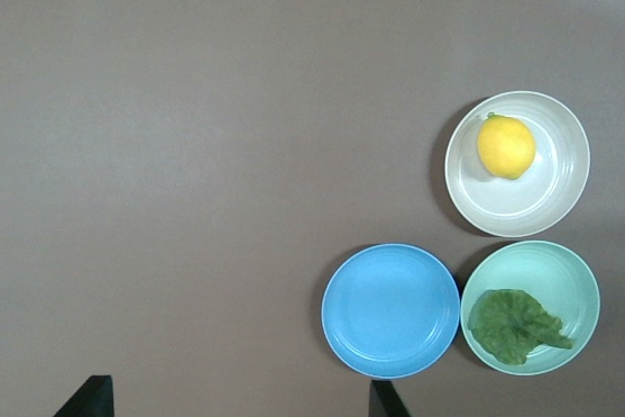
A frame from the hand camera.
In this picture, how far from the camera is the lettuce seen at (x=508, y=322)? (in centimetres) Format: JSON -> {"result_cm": 61.3}
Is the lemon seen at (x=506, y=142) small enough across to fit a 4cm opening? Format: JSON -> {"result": false}
